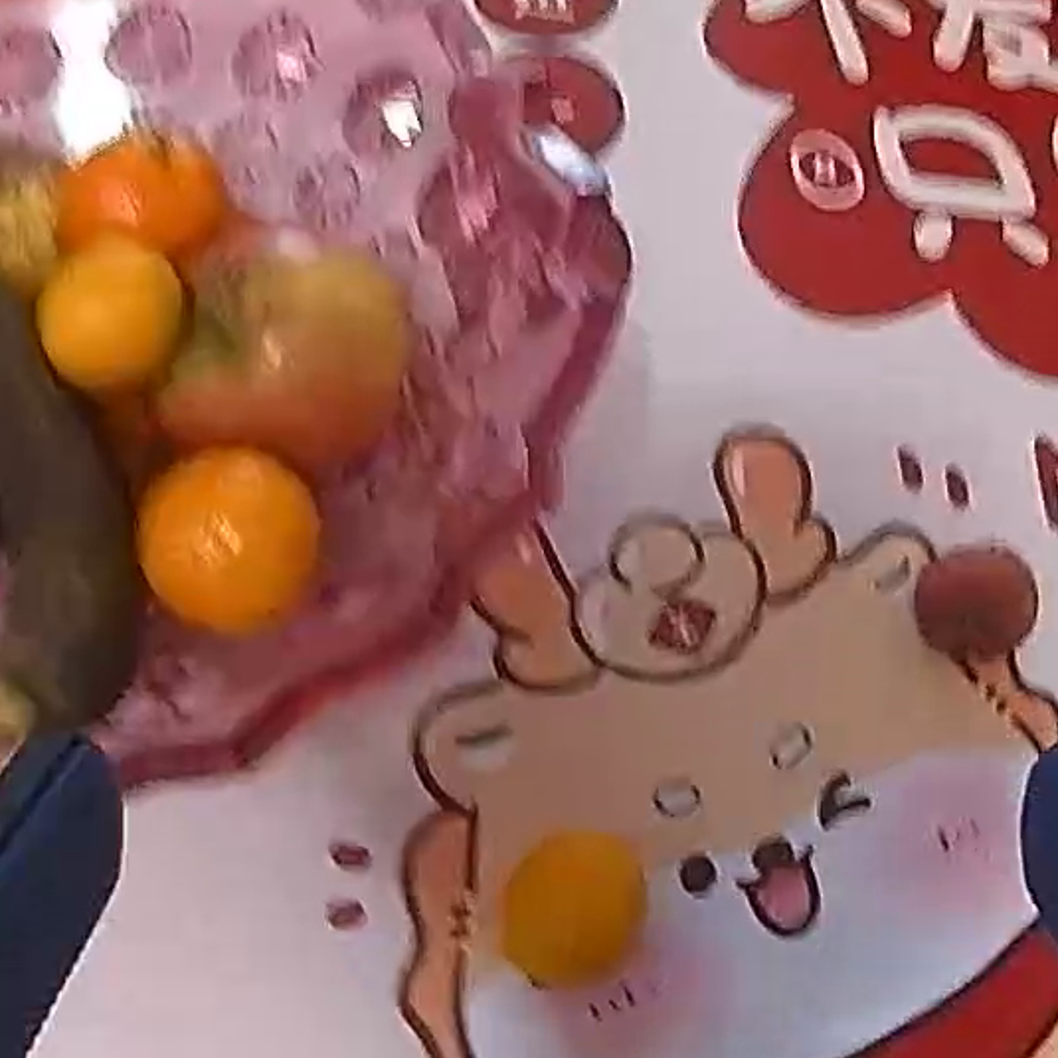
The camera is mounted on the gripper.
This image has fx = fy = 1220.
I'm curious how wide the small round orange seen at x=228, y=527 is. (in cm) No need to be exact.

Close to 4 centimeters.

What's the camera's distance to the pink plastic fruit tray seen at x=349, y=97 (cm)? No need to be exact.

Approximately 35 centimeters.

I want to know how far the small round orange seen at x=228, y=527 is from the camera. (in cm) No need to be exact.

Maybe 25 centimeters.

